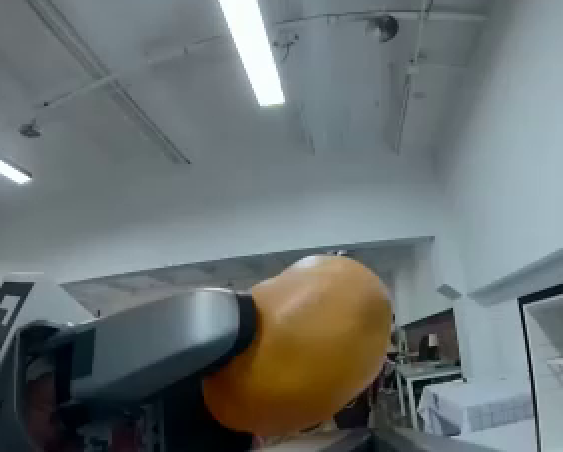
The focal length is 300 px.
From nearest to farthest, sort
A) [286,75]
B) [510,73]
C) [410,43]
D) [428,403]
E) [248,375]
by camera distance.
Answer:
[248,375] → [510,73] → [428,403] → [410,43] → [286,75]

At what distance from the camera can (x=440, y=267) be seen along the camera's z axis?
2434mm

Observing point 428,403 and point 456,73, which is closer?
point 428,403

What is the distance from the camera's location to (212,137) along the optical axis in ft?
10.34

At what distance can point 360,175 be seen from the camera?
9.695 feet

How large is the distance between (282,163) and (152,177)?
1.46 meters

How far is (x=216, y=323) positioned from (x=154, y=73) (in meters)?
2.75

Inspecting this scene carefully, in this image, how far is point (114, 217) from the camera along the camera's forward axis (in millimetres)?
3415

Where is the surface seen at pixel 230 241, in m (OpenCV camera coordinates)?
(-0.494, 0.138, 3.018)

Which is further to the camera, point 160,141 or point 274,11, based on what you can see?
point 160,141

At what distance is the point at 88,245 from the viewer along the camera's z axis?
3.39 meters

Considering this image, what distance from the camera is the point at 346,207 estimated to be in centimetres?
287.0

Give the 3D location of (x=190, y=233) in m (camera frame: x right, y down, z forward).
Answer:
(-0.915, 0.057, 3.146)

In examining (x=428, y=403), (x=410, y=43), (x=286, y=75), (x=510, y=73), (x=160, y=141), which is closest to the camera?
(x=510, y=73)

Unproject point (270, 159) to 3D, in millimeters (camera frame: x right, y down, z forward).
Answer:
(-122, -687, 3215)

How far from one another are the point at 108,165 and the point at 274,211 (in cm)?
212.7

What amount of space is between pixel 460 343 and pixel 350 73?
8.146 ft

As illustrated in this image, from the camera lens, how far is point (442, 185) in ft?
8.84

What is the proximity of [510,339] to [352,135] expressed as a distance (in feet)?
7.79

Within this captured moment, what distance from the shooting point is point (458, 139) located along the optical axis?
2199mm

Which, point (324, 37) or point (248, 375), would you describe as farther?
point (324, 37)

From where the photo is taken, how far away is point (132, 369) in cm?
9.8
